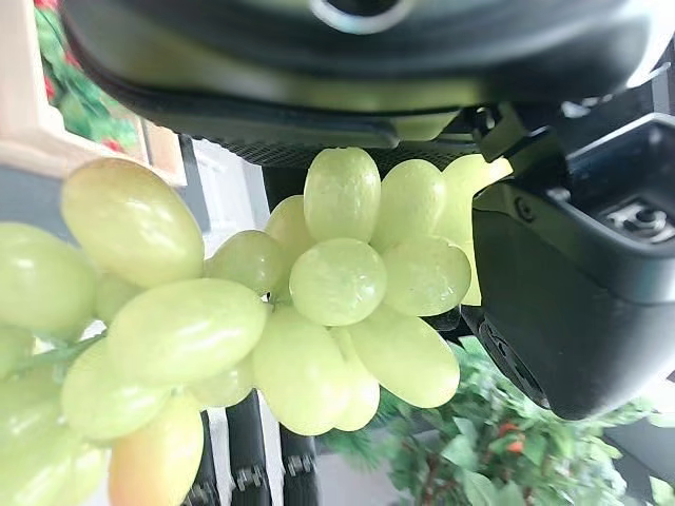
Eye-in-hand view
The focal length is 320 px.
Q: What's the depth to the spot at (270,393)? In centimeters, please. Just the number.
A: 8.3
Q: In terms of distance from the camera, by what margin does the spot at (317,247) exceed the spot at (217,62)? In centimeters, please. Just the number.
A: 3.7
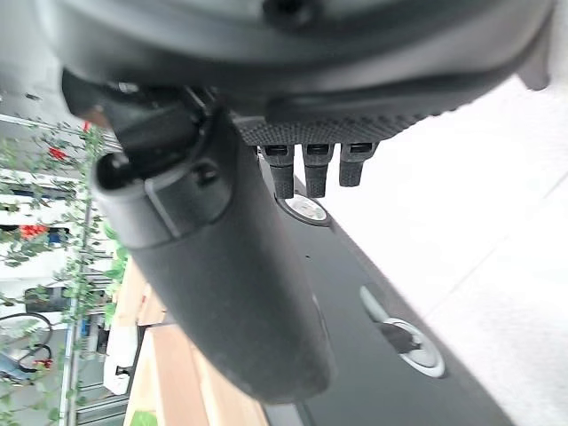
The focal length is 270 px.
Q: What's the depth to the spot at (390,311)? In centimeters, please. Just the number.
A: 58.9
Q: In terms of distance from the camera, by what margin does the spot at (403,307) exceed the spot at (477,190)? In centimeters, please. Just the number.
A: 8.4
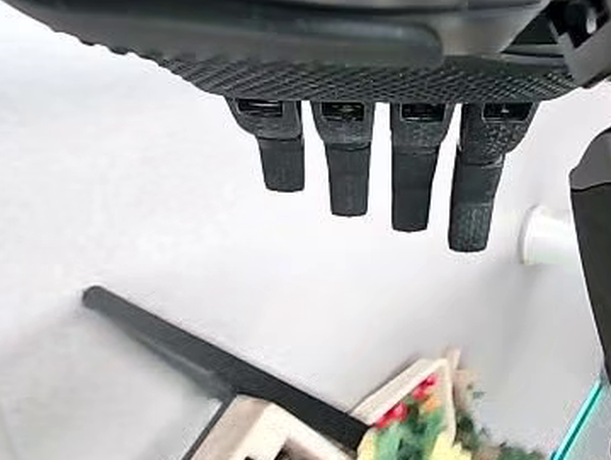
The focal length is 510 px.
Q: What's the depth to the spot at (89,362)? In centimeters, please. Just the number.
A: 72.4
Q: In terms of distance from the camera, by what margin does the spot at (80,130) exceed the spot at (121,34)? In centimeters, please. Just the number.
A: 60.6
